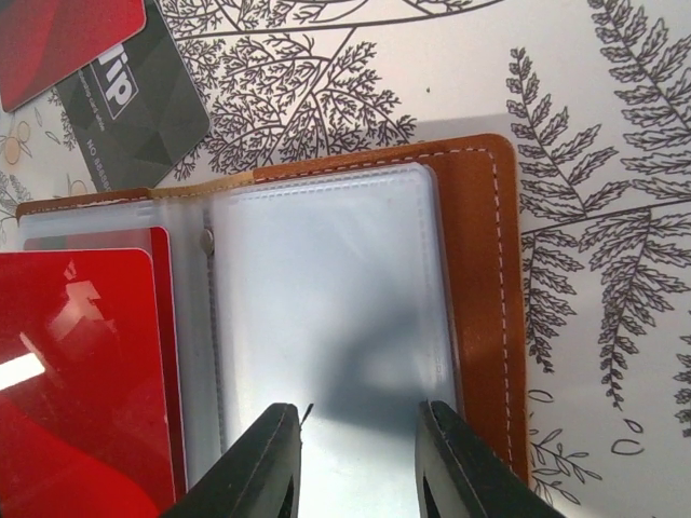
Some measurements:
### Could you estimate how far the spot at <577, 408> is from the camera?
3.4 inches

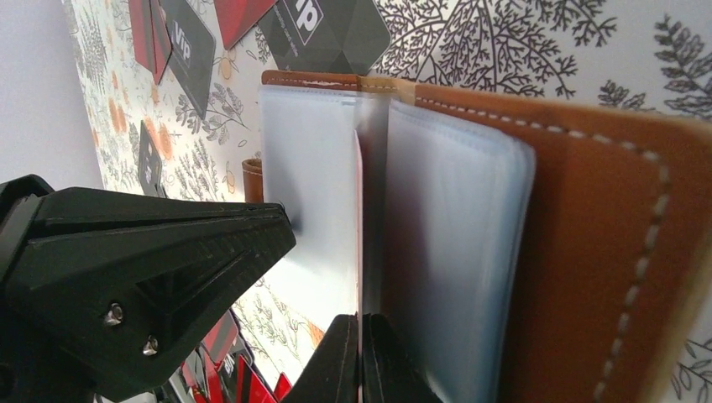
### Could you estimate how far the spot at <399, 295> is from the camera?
3.8 inches

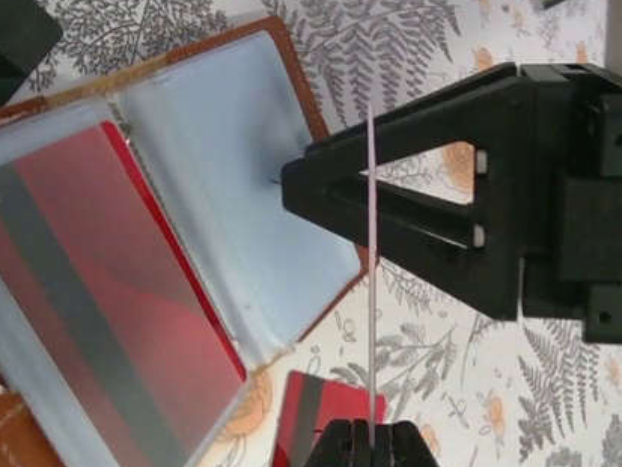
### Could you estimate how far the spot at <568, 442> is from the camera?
14.6 inches

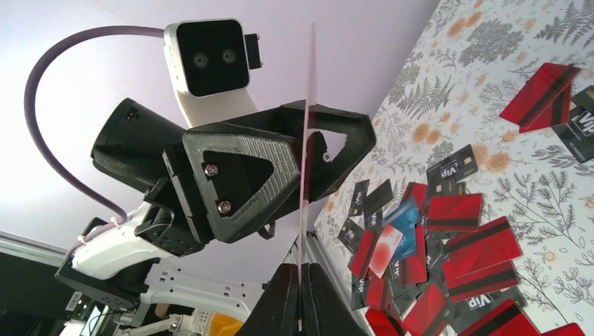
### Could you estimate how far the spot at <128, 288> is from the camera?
17.6 inches

